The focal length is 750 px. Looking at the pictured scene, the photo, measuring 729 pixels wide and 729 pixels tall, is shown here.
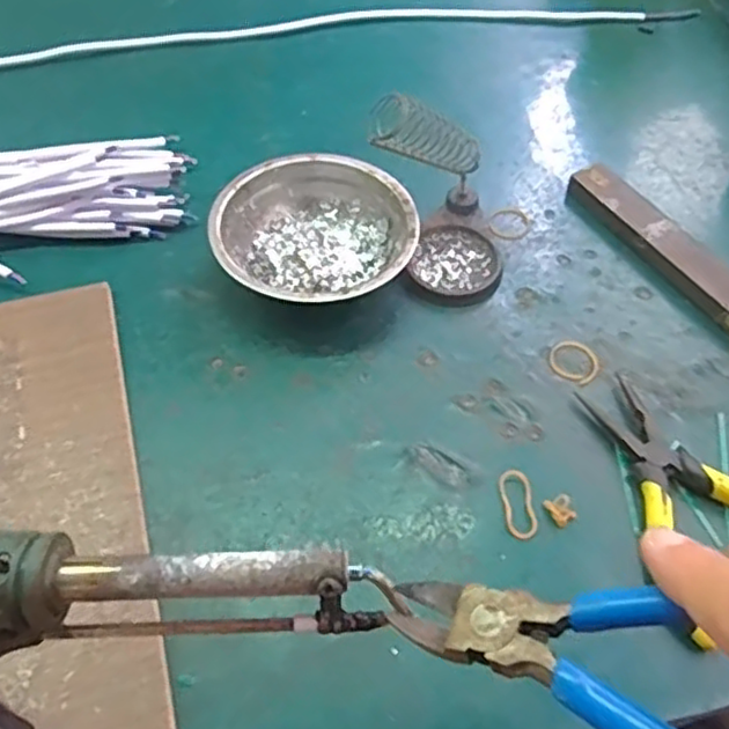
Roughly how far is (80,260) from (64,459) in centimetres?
15.2

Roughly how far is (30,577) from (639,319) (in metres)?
0.381

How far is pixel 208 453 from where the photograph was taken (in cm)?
42.3

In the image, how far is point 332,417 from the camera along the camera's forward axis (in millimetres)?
432

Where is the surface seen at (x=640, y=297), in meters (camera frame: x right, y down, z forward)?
(0.180, -0.043, 0.483)

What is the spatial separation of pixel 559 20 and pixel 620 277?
0.293m

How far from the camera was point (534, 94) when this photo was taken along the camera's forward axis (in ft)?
1.966

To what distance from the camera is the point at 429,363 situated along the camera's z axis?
1.491 ft

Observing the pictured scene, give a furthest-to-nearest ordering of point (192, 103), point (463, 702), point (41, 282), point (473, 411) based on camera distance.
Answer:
point (192, 103)
point (41, 282)
point (473, 411)
point (463, 702)

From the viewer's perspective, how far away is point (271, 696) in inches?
13.81

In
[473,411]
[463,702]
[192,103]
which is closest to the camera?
[463,702]

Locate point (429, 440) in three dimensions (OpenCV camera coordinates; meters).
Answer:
(0.037, 0.043, 0.425)

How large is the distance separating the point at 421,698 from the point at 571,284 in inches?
10.69

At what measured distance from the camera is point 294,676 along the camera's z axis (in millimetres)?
356

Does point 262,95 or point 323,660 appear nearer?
point 323,660

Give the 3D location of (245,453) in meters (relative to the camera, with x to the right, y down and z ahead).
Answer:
(-0.065, 0.049, 0.421)

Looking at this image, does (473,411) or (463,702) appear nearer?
(463,702)

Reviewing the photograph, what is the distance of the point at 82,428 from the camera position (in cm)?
41.8

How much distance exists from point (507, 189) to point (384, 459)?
233mm

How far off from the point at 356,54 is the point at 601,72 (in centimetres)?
20.3

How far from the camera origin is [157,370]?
45.2cm

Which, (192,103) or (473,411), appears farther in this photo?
(192,103)

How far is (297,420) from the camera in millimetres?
429
